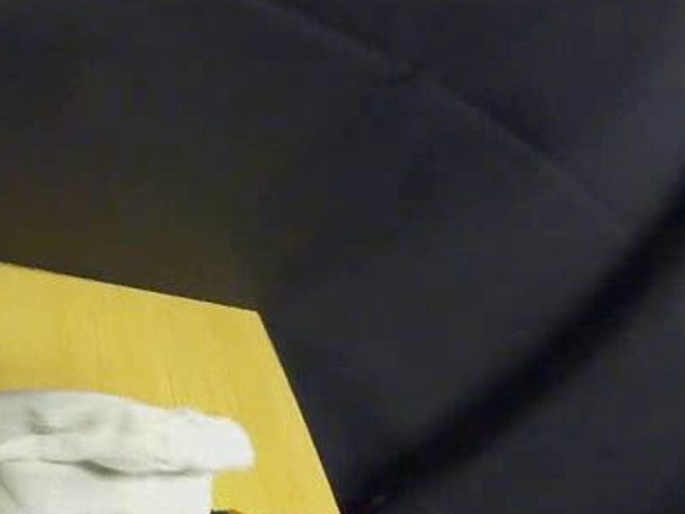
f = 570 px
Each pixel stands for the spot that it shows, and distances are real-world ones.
The straight-line distance between the spot at pixel 11,268 and the spot at pixel 530,259 is 39.9 cm.
The depth of the spot at pixel 173,387 is 30.5 cm.
Of the spot at pixel 226,16 and the spot at pixel 507,308, the shallower in depth is the spot at pixel 226,16.
Given the spot at pixel 362,138 and the spot at pixel 20,147, the farther one from the lens is the spot at pixel 362,138.
Measured from the camera, the closer of the spot at pixel 11,268 and the spot at pixel 530,259 is the spot at pixel 11,268.
In the real scene, the spot at pixel 173,387 and the spot at pixel 226,16 are separated by 23.2 cm, point to point.
